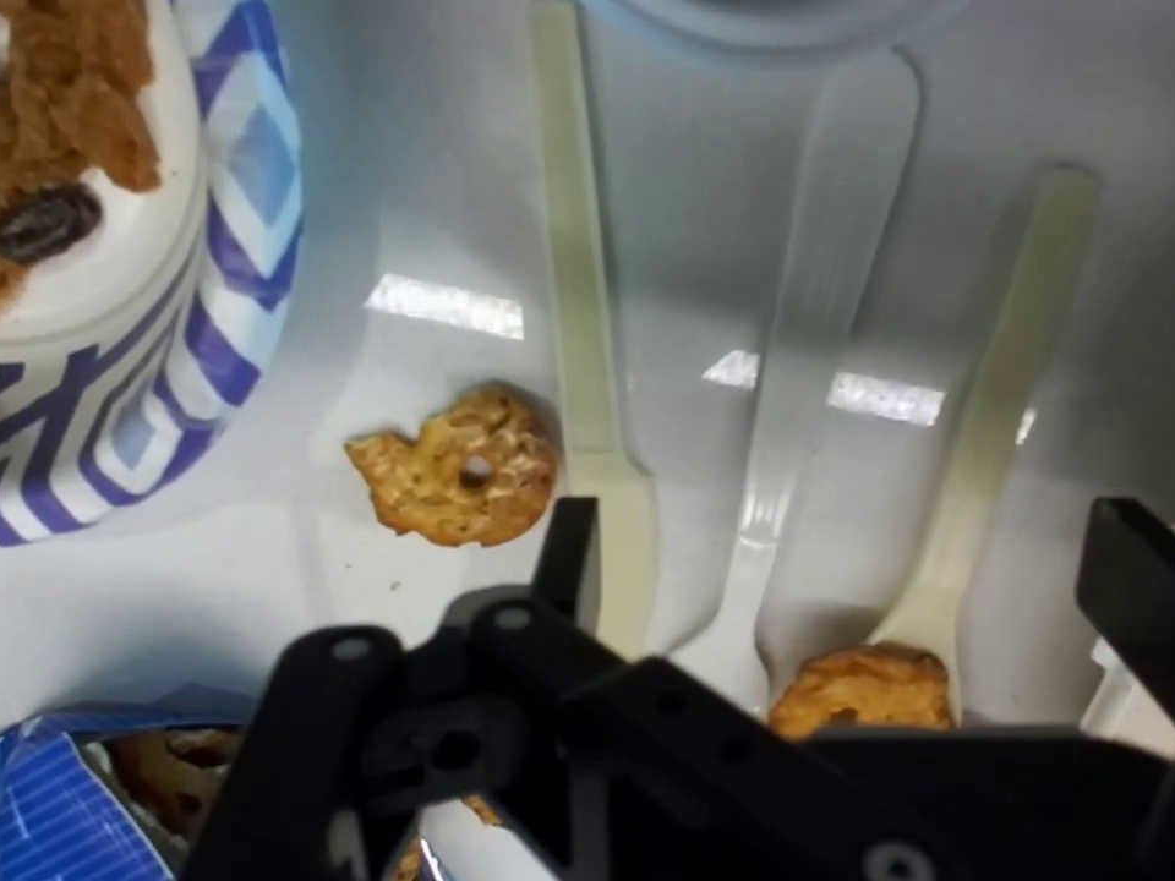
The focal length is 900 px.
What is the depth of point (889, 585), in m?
0.194
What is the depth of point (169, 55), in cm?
15.1
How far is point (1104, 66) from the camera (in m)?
0.149
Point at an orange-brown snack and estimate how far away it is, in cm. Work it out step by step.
Pixel: (876, 683)
Edge pixels: (783, 695), (946, 684)
Size in the image = √((946 − 783)² + (695 − 684)²) = 163 px
True size ≈ 3.6 cm
Depth = focal length × true size ÷ size in the image = 900 × 3.6 ÷ 163 = 19.9 cm
